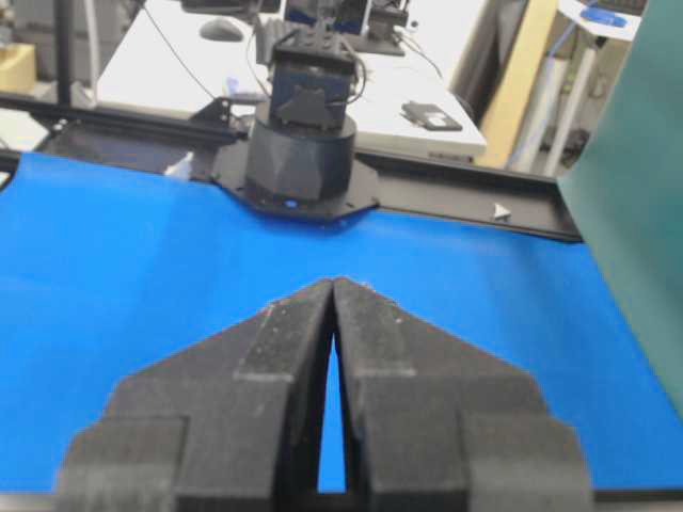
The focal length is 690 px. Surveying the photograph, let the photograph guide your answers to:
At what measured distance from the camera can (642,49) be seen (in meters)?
0.680

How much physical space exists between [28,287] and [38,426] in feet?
0.560

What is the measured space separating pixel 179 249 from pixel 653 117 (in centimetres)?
47.8

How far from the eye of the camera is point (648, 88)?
2.195 ft

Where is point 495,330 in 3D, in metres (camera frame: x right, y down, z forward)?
(0.156, 0.063, 0.680)

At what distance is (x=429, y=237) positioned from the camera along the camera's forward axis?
2.713 ft

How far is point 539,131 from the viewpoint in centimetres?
249.5

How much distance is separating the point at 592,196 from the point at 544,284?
0.113m

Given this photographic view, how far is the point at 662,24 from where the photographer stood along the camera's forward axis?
0.648m

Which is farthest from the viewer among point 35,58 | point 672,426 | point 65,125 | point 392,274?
point 35,58

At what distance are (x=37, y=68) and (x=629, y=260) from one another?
256.7cm

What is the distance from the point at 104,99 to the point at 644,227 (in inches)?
32.94

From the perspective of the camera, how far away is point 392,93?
144.7 centimetres

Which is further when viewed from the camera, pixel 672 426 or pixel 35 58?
pixel 35 58

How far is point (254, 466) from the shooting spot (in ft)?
0.255

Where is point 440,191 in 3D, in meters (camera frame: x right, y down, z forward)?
(0.141, -0.102, 0.951)

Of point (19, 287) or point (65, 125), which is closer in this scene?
point (19, 287)

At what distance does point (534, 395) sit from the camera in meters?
0.089

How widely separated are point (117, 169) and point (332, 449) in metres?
0.492

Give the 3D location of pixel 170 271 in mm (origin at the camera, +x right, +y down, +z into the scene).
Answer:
(-159, 5, 663)

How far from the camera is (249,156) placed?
81.1 cm

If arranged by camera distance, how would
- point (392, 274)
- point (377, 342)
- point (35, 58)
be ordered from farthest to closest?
1. point (35, 58)
2. point (392, 274)
3. point (377, 342)

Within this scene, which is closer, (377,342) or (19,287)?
(377,342)
